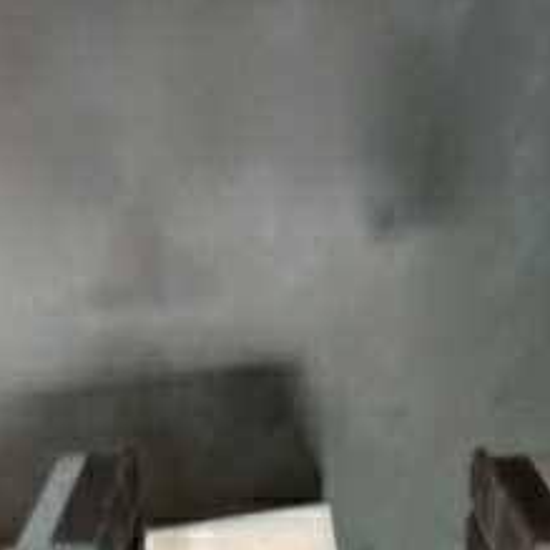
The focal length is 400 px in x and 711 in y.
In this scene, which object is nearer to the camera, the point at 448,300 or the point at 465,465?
the point at 448,300

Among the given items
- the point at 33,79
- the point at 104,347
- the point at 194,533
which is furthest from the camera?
the point at 194,533

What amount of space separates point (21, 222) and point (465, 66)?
96 millimetres

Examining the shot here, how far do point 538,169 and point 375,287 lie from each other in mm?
41

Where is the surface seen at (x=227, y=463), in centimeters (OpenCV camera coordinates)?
(-1.4, 3.1, 11.5)

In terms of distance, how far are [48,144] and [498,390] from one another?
0.403ft

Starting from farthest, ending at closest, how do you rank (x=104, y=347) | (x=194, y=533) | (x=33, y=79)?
(x=194, y=533)
(x=104, y=347)
(x=33, y=79)

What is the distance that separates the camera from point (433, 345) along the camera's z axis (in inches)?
4.30

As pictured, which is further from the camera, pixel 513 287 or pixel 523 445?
pixel 523 445

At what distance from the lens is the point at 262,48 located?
0.256 ft

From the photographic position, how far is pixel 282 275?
0.315 feet

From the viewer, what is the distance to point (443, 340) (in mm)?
109

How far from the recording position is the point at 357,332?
10.5 cm

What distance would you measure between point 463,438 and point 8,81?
0.129 m

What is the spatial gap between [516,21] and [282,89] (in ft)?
0.162

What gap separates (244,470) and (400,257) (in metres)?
0.056

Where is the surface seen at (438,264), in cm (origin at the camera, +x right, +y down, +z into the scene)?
(4.1, -0.1, 10.1)

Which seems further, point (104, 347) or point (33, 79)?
point (104, 347)

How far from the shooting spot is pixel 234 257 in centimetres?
9.3

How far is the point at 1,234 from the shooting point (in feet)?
0.277

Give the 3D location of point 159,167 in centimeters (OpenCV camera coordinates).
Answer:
(-2.4, -1.3, 8.4)

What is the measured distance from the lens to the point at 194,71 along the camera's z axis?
7.8 cm

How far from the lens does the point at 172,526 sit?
0.121 m
